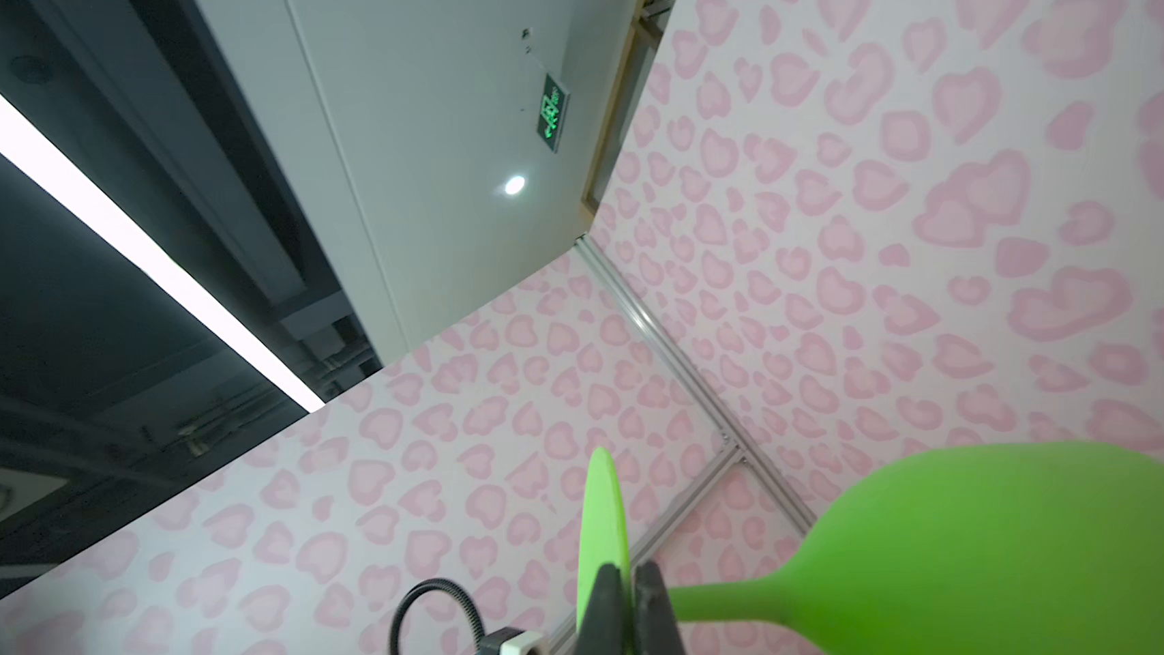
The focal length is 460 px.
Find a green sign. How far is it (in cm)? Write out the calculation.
Pixel: (552, 98)
Edge pixels: (546, 144), (557, 84)
Size in the image = sqrt((557 - 546)^2 + (144 - 84)^2) = 61 px
Physical size ≈ 27.4 cm
Distance = focal length * physical size / size in the image = 460 * 27.4 / 61 = 206.6 cm
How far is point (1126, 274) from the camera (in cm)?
42.1
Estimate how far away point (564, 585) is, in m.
0.80
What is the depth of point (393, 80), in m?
1.73
